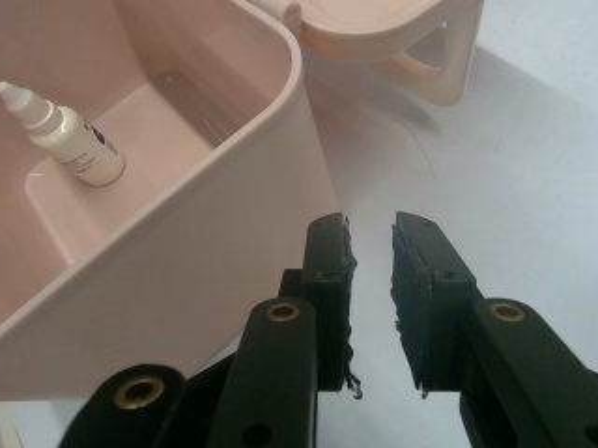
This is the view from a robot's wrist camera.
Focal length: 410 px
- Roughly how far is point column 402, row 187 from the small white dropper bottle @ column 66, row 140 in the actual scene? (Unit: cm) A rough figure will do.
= 20
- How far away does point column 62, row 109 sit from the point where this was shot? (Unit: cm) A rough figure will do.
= 25
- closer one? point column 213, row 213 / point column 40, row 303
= point column 40, row 303
